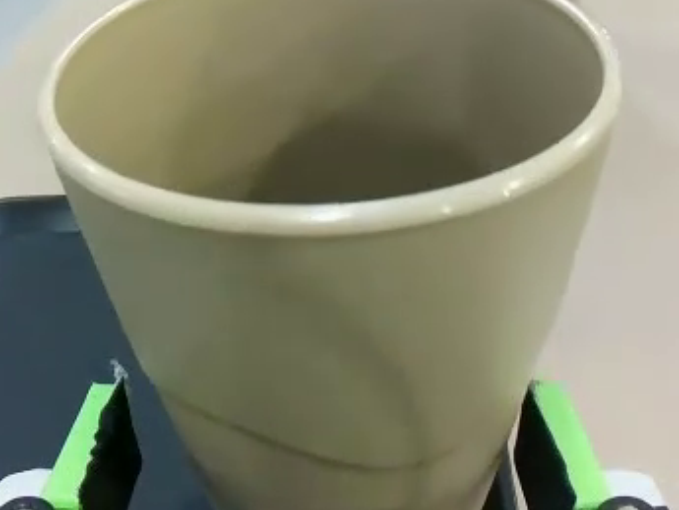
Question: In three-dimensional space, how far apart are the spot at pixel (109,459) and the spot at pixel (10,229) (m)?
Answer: Just about 0.243 m.

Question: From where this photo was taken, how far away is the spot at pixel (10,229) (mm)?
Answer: Close to 323 mm.

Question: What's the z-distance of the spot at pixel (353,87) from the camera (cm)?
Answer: It's roughly 14.8 cm from the lens.

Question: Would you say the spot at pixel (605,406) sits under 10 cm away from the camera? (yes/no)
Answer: no

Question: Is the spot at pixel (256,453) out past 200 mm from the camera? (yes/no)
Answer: no

